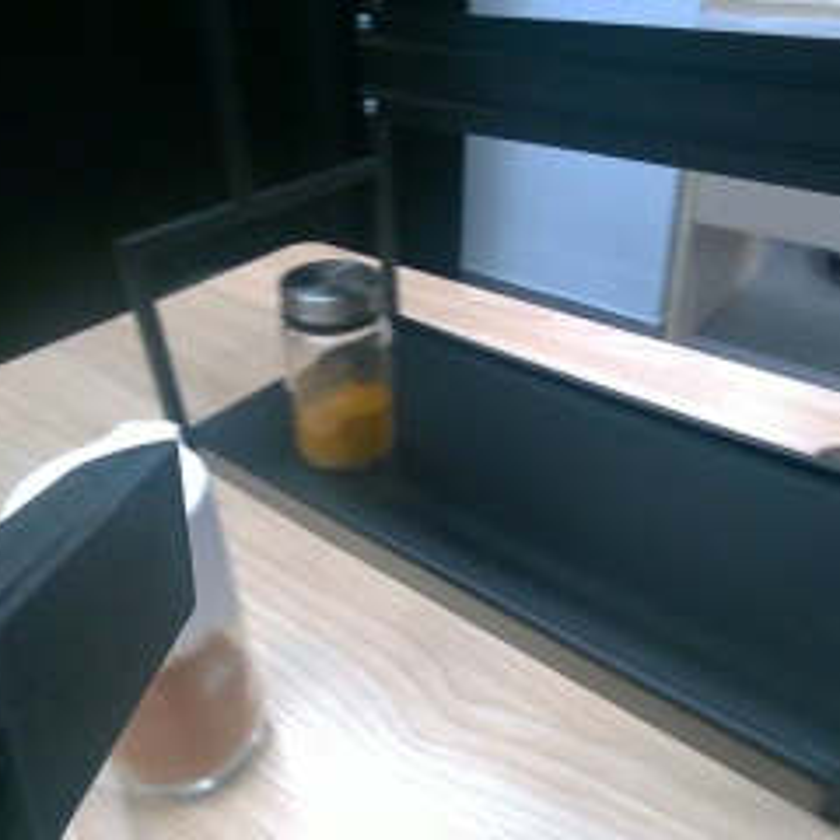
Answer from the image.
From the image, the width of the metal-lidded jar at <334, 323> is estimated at 55 millimeters.
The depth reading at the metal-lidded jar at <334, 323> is 390 millimeters.
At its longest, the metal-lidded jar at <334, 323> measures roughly 119 millimeters.
